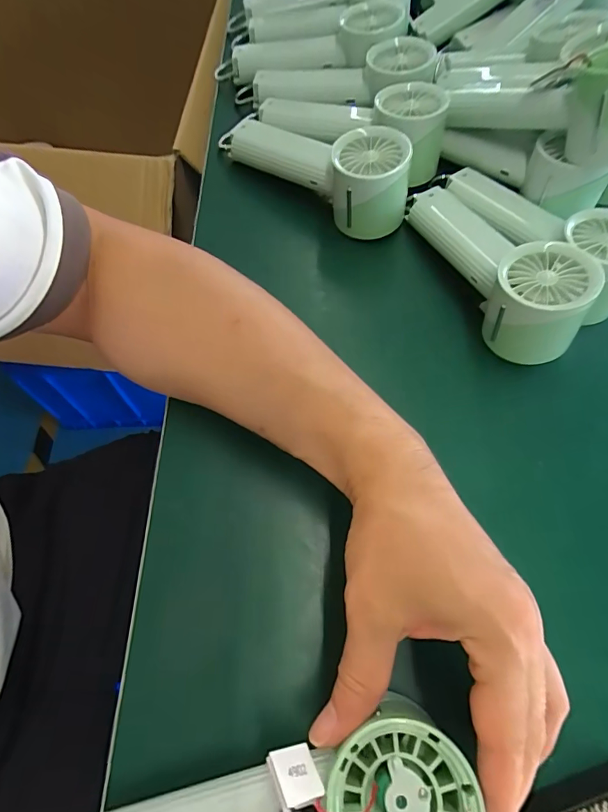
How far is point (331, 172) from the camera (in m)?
0.339
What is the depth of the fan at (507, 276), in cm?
32.3
